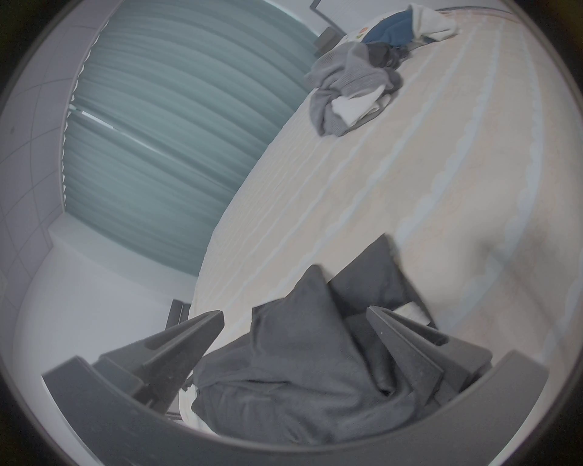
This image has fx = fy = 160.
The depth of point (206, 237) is 1821 millimetres.
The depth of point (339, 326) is 126 millimetres.
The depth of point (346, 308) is 134 millimetres.
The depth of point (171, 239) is 1711 millimetres.
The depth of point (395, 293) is 105 millimetres.
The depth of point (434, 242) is 99 millimetres.
